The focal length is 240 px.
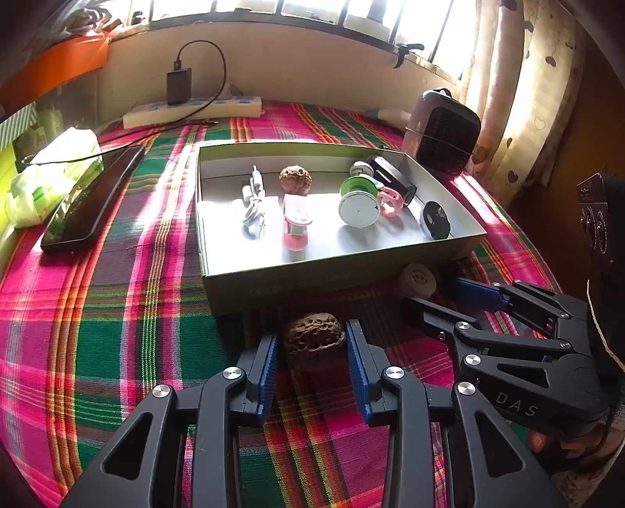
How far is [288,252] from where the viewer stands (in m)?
0.166

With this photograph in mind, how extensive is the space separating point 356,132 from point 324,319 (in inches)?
15.87

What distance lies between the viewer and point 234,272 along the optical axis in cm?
10.4

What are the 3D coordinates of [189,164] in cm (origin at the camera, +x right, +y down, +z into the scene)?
(-13.2, -10.8, 21.8)

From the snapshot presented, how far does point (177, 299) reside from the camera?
12.7 centimetres

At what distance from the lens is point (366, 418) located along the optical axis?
6.6 cm

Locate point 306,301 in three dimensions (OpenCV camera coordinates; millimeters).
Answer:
(-3, 22, 147)

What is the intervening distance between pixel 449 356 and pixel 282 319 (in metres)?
0.117

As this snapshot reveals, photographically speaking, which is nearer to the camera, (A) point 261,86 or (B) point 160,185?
(B) point 160,185

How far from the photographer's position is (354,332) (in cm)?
10.5

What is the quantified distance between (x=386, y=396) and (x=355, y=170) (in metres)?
0.220

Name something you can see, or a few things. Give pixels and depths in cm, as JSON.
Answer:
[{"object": "plaid tabletop", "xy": [129, 332], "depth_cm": 10.6}, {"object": "open box", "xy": [297, 281], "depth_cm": 13.0}, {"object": "walnut", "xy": [315, 344], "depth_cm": 10.6}]

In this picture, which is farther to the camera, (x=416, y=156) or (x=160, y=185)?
(x=416, y=156)

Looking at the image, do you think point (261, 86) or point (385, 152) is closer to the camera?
point (385, 152)

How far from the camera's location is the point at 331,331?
0.352 ft

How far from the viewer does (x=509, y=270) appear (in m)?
0.227

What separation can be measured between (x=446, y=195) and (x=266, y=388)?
252 mm

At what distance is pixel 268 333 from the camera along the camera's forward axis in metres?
0.106
